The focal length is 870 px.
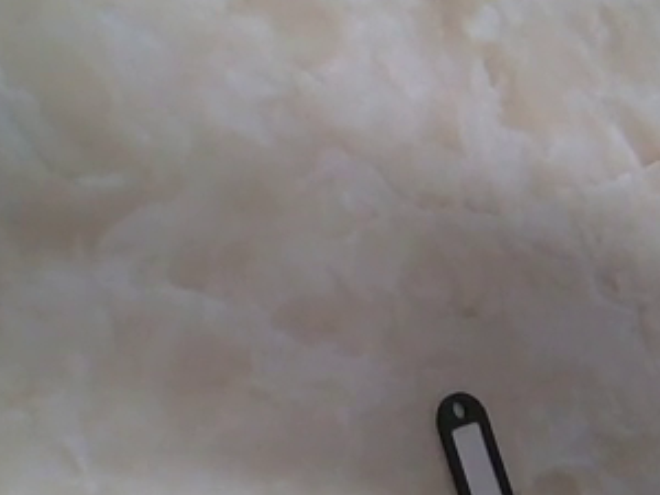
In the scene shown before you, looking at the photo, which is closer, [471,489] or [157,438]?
[157,438]

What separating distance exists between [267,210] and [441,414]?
9.1 centimetres

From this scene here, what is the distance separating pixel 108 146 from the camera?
0.861 feet

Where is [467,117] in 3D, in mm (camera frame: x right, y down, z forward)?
(56, -52, 355)

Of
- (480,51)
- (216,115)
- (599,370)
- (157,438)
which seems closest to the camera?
(157,438)

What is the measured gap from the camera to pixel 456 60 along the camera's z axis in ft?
1.192

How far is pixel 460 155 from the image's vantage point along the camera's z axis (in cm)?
34.5

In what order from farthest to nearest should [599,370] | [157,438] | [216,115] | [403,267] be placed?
[599,370] > [403,267] > [216,115] > [157,438]

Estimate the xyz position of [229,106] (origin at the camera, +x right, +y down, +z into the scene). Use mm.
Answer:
(-33, -46, 291)

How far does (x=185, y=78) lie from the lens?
286 millimetres

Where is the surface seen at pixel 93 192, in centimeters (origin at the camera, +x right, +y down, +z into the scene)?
(-6.9, -1.6, 25.4)

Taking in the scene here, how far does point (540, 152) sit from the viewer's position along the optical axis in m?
0.373

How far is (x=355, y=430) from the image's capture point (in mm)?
275

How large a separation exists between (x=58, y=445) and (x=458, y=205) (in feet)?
0.583

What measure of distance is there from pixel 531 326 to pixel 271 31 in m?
0.147

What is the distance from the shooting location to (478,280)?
0.327m

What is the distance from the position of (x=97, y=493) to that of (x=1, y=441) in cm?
2.8

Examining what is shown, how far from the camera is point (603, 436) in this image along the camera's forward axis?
33.6 centimetres

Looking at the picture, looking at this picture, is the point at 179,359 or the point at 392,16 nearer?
the point at 179,359

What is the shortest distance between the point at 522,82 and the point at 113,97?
0.190 metres

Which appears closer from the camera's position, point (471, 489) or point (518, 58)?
point (471, 489)

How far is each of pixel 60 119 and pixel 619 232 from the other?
24.6cm

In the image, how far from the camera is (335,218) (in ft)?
0.984
